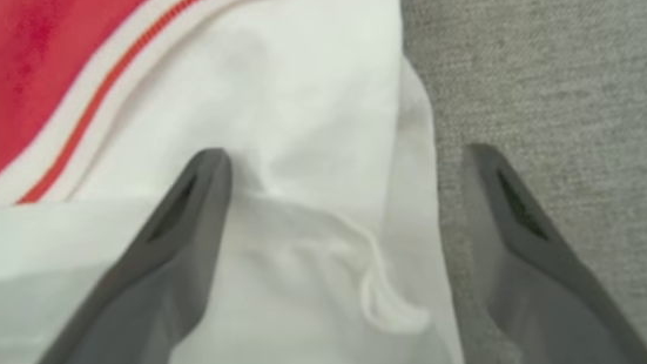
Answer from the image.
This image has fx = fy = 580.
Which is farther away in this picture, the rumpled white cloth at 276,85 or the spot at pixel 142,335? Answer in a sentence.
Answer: Of the rumpled white cloth at 276,85 and the spot at pixel 142,335, the more distant from the viewpoint is the rumpled white cloth at 276,85.
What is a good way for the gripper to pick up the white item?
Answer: Gently pinch a raised fold.
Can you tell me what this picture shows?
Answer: Two dark gripper fingers are positioned over a rumpled white cloth with a red stripe and a red area, lying on a grey woven surface.
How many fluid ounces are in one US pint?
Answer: There are 16 fluid ounces in one US pint.
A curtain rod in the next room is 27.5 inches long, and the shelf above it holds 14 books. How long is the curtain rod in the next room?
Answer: The curtain rod is 27.5 inches long.
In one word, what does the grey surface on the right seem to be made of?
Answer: Fabric
